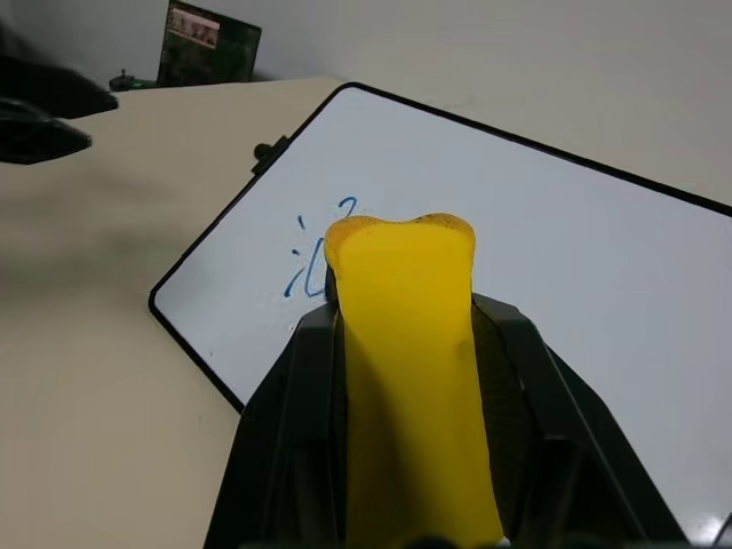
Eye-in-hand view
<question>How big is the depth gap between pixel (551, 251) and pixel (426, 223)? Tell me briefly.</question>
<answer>It's 108 millimetres farther away.</answer>
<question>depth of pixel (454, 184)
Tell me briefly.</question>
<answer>It's about 240 millimetres away.</answer>
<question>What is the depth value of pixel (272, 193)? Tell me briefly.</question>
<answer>282 millimetres from the camera.</answer>
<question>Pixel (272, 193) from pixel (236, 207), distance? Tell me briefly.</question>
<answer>About 26 millimetres.</answer>
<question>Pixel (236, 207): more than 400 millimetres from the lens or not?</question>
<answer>no</answer>
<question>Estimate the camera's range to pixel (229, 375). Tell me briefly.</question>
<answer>Its depth is about 231 millimetres.</answer>
